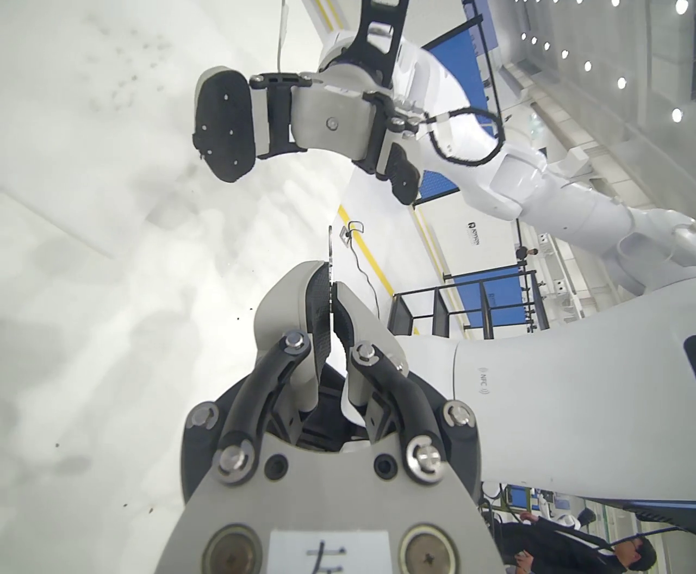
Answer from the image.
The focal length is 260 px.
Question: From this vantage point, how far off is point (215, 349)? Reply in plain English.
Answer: From the viewpoint of this photo, point (215, 349) is 25.1 centimetres away.

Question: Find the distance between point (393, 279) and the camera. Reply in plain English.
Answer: From where the picture was taken, point (393, 279) is about 261.1 centimetres away.

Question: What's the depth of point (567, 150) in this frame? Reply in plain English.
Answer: Seen from the camera, point (567, 150) lies at a depth of 431.9 centimetres.

